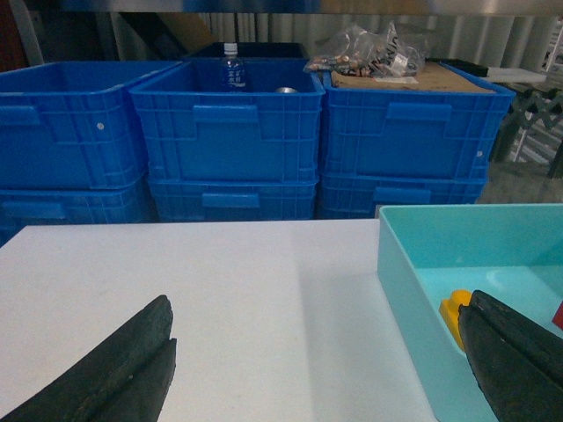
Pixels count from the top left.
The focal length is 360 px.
Q1. Which has the larger depth value, the spot at pixel (376, 248) or the box near (410, 290)?
A1. The spot at pixel (376, 248).

Q2. Which is farther from the spot the photo was taken from, the spot at pixel (449, 348) or the spot at pixel (354, 120)?
A2. The spot at pixel (354, 120).

Q3. Roughly how far is the box near (410, 290) from the spot at pixel (449, 348) in the actual scene? Round it. Don't use digits.
A3. Nine centimetres.

Q4. What's the distance between the spot at pixel (354, 120) and the spot at pixel (244, 262)? Round it. Don't use digits.
A4. Thirty-one centimetres.

Q5. In terms of distance from the camera, by what margin does the spot at pixel (244, 262) exceed the spot at pixel (164, 371)? Round it. Don't use digits.
A5. Forty-two centimetres.

